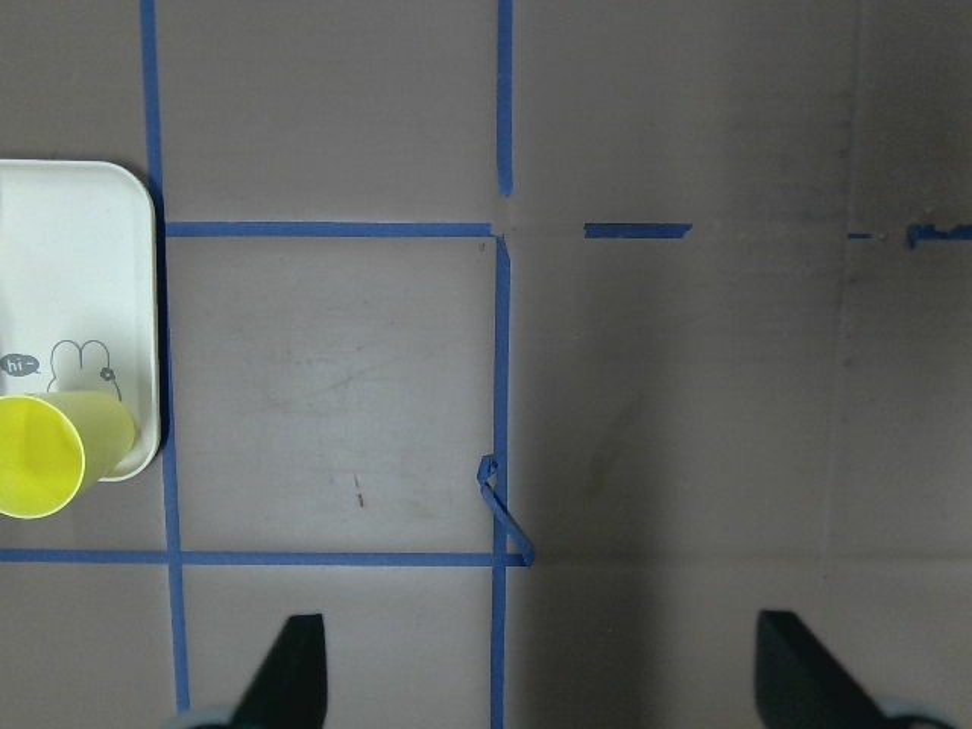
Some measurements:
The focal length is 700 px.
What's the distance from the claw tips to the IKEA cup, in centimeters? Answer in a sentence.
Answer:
The IKEA cup sits 44.2cm from the gripper's fingertips.
